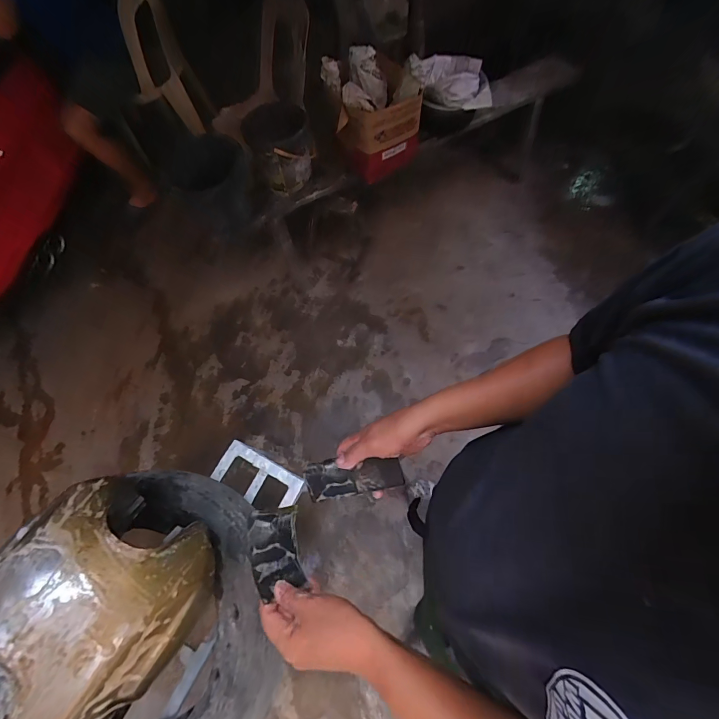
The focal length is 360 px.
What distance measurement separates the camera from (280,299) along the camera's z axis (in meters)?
1.726

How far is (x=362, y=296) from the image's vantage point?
1.760m

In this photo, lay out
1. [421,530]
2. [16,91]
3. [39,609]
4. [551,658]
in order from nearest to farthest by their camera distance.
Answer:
[551,658] < [39,609] < [421,530] < [16,91]

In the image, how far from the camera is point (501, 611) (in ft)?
0.970

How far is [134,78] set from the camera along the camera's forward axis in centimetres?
165.5

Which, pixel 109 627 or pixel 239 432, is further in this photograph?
pixel 239 432

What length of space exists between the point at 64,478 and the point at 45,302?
90.1 centimetres

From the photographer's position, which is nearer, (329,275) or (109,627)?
(109,627)

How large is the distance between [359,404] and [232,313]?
75.2 cm

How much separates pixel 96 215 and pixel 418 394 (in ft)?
5.709

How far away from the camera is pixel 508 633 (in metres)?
0.286

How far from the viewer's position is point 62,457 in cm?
146.1

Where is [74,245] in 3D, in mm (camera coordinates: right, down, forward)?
(-1373, -550, 1745)

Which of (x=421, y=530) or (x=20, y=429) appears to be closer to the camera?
(x=421, y=530)

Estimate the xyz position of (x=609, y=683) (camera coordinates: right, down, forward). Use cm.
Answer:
(13.8, 17.9, 20.0)

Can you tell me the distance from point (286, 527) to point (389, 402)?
1.068 m

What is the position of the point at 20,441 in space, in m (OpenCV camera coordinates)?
(-1.400, 0.338, 1.497)

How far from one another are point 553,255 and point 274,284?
4.414 feet

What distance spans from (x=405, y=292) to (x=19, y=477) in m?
1.763

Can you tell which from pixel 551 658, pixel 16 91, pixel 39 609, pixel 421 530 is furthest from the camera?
pixel 16 91

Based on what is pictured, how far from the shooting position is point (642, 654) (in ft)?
0.626

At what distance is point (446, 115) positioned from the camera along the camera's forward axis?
1.311m

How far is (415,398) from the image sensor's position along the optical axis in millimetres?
1521
